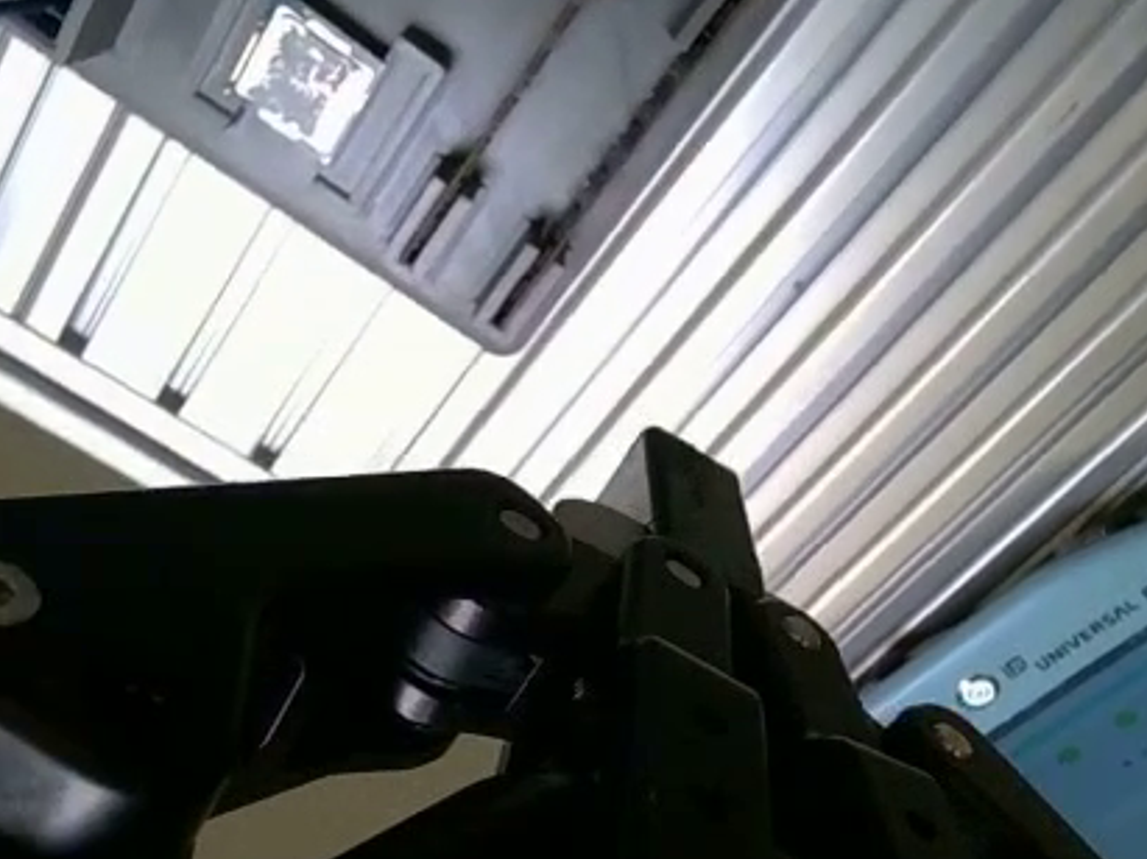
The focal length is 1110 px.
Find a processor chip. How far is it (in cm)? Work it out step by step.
Position in the image: (302, 76)
Endpoints: (248, 40), (357, 113)
Span in the image = √((357 − 248)² + (113 − 40)²) = 131 px
Physical span ≈ 3.8 cm
Depth = focal length × physical span ÷ span in the image = 1110 × 3.8 ÷ 131 = 32.2 cm
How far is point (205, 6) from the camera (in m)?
0.337
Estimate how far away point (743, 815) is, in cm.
8.2
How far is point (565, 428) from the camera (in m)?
0.424
